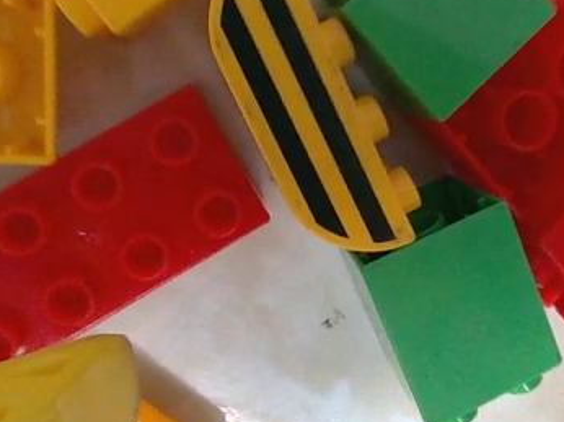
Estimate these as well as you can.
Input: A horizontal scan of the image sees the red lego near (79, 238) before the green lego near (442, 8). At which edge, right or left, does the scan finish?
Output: right
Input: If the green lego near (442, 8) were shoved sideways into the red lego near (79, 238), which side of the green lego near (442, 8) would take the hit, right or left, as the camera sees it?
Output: left
